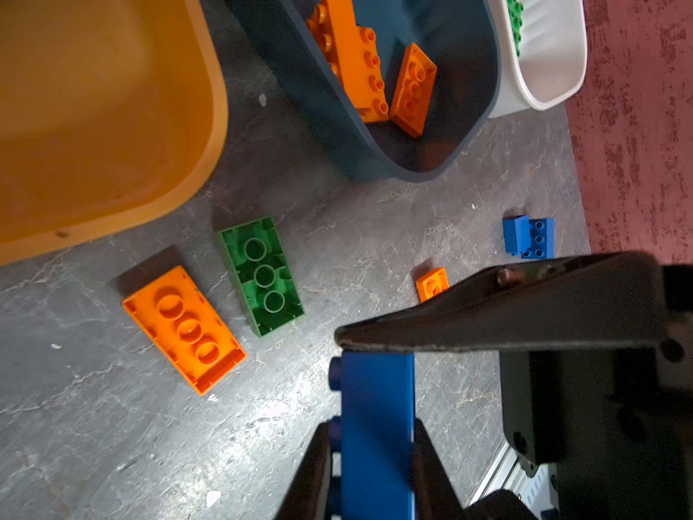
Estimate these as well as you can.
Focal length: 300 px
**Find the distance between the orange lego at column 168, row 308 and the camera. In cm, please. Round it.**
16 cm

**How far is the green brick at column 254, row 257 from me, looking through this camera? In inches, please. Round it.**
7 in

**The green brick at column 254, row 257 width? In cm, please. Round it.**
3 cm

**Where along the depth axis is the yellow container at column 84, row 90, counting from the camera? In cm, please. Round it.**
15 cm

